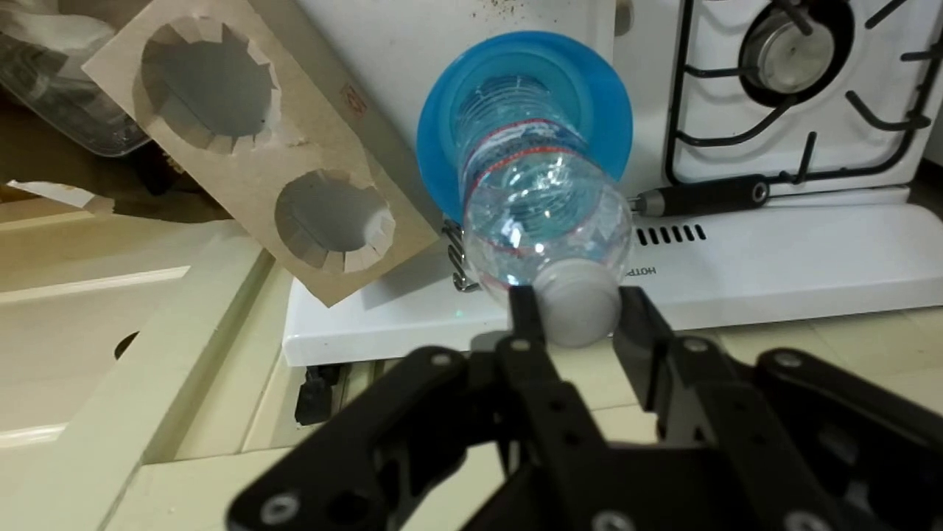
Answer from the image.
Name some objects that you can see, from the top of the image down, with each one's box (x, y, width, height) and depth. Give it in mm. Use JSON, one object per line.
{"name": "white gas stove", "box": [284, 0, 659, 366], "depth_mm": 494}
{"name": "cardboard box with holes", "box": [84, 0, 357, 306], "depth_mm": 397}
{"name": "blue plastic bowl", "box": [416, 32, 218, 191], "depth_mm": 303}
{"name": "clear plastic container", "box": [0, 32, 150, 125], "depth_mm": 564}

